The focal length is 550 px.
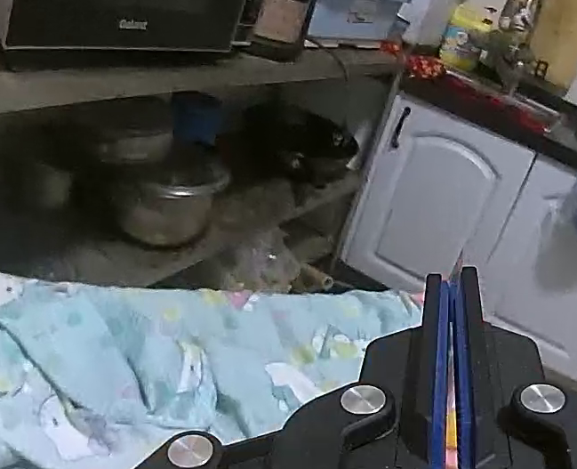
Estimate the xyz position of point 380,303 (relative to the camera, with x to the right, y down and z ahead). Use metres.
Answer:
(0.124, 0.095, 0.751)

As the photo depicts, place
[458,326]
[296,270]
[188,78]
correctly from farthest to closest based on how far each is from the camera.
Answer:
[296,270] > [188,78] > [458,326]

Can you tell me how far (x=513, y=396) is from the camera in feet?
0.254

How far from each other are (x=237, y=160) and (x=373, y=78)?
44.8cm

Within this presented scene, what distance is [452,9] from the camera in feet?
5.854

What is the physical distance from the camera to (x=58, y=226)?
952mm

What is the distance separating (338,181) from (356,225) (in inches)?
9.32

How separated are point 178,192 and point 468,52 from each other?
1314 millimetres

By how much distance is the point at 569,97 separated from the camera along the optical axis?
1.707 metres

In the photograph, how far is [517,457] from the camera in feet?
0.228

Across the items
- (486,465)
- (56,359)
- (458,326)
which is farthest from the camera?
(56,359)

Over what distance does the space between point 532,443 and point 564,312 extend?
5.060 ft

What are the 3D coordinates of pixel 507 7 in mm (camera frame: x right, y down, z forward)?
(636, -682, 1447)

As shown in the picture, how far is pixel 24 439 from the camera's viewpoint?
0.405 meters

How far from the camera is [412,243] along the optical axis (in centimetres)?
160.9

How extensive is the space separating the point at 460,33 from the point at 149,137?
4.224 ft

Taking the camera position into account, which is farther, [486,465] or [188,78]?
[188,78]

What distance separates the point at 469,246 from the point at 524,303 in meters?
0.237

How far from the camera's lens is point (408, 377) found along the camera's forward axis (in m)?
0.091

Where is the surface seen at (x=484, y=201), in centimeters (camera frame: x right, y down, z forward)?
(53.9, -8.7, 144.1)

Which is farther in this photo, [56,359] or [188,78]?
[188,78]

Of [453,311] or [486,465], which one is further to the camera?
[453,311]

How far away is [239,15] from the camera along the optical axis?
31.68 inches
